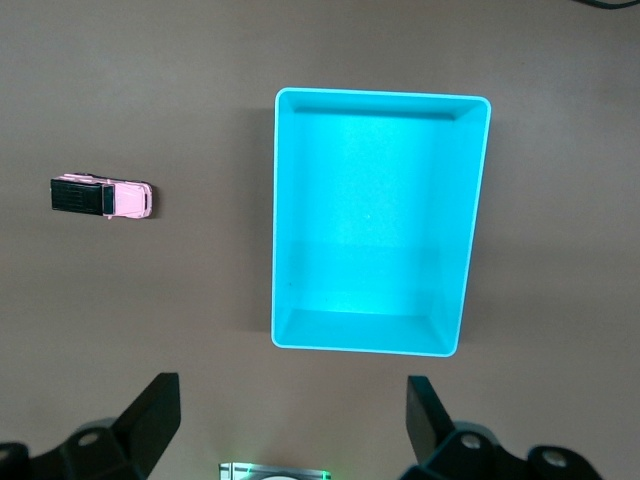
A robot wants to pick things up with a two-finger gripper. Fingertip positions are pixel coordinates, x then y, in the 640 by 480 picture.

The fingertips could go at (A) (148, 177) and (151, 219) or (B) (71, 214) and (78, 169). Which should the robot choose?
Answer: B

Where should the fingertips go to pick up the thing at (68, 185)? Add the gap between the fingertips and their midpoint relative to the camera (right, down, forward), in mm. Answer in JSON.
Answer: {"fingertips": [[104, 218], [105, 173]], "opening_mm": 62, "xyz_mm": [-295, -61, 521]}

